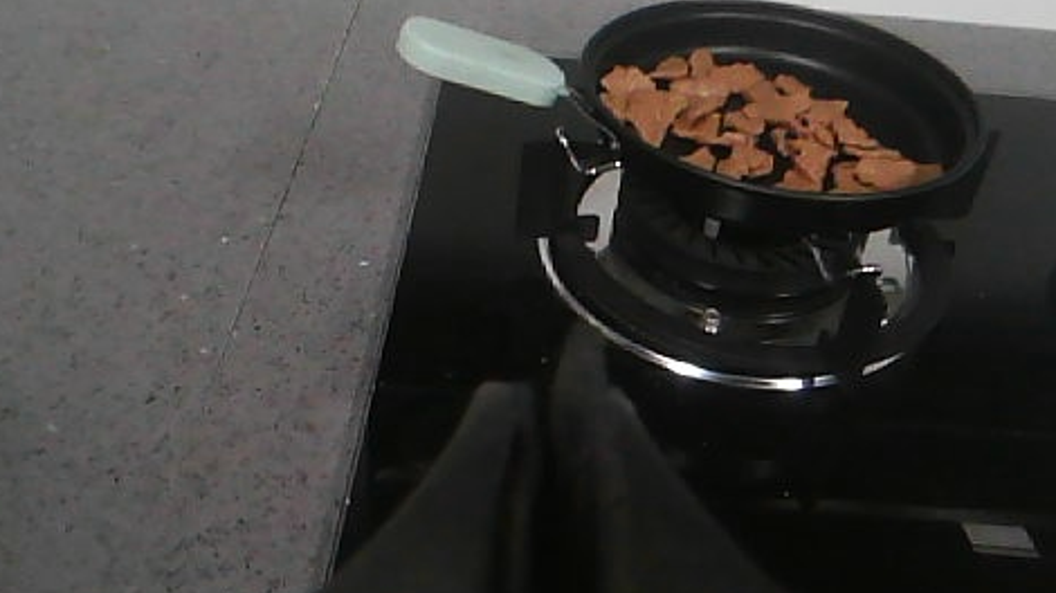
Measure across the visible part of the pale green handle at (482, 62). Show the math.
True size ≈ 6.5 cm
Endpoints: (397, 37), (567, 88)
Size in pixels = √((567 − 397)² + (88 − 37)²) = 177 px
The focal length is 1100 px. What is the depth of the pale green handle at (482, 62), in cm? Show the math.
Distance from the camera = focal length × true size ÷ size in pixels = 1100 × 6.5 ÷ 177 = 40.4 cm
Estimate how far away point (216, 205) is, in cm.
50.5
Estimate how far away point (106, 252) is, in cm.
47.2
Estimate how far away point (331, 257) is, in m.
0.481
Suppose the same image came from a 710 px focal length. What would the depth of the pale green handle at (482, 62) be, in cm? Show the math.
Distance from the camera = focal length × true size ÷ size in pixels = 710 × 6.5 ÷ 177 = 26.1 cm
